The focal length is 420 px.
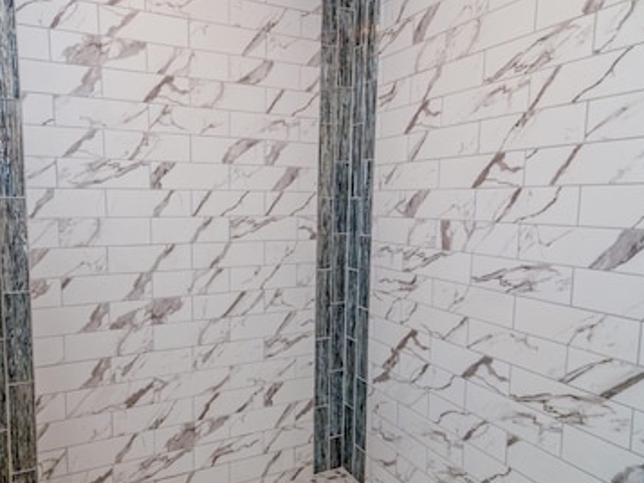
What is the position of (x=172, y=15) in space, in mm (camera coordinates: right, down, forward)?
(-602, -888, 1606)

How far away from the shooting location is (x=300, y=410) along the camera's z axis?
2.05 metres

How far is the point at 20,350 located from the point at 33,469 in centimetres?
46

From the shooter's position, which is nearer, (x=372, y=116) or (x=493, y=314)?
(x=493, y=314)

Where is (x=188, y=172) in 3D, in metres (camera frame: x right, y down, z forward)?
(-0.57, -0.29, 1.69)

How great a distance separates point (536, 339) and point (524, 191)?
450 millimetres

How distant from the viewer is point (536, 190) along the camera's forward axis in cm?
140

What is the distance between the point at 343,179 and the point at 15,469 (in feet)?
5.95

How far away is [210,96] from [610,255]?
1440mm

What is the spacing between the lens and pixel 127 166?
155cm

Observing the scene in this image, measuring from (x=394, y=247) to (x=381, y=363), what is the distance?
524 mm

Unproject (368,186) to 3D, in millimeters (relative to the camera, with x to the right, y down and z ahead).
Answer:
(186, -251, 2024)

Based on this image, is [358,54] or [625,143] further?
[358,54]

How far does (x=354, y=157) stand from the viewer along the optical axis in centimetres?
208

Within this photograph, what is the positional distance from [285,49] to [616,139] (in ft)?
4.16

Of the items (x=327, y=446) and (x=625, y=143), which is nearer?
(x=625, y=143)

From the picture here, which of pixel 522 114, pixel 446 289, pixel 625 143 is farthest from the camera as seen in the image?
pixel 446 289

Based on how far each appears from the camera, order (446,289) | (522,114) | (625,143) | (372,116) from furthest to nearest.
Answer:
(372,116)
(446,289)
(522,114)
(625,143)

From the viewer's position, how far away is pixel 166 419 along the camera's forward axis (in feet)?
5.56

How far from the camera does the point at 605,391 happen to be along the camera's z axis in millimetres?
1242

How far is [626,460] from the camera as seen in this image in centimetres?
120

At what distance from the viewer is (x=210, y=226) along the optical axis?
1.76 m

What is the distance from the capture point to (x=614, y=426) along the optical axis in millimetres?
1222
